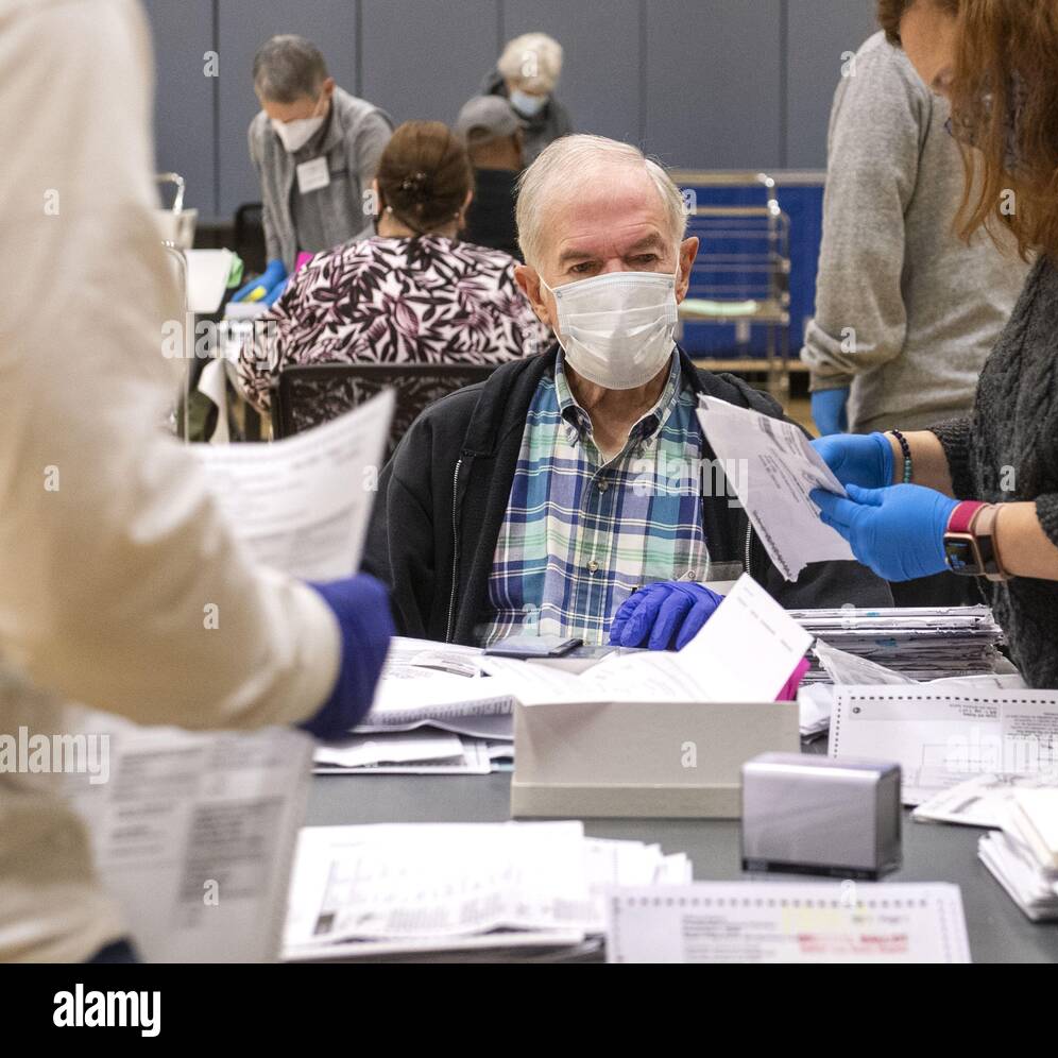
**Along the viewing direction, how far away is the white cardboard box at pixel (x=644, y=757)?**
1813 millimetres

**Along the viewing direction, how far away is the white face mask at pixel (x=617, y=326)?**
2484 millimetres

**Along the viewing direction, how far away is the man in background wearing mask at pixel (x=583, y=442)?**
2522 millimetres

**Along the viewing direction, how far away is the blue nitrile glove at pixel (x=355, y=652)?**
1345 millimetres

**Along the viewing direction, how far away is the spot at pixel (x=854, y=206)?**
3162 millimetres

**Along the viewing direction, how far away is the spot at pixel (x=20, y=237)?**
1211 millimetres

